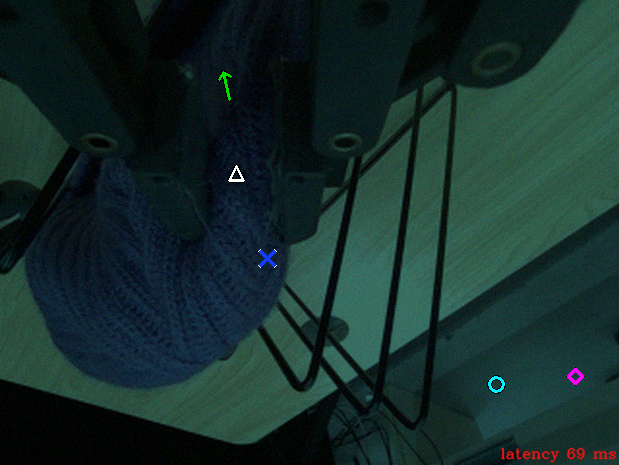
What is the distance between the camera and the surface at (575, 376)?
~1.654 m

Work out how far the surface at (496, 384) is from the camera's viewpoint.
~1.638 m

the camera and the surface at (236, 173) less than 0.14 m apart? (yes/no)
Yes

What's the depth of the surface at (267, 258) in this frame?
~0.108 m

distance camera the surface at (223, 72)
~0.094 m

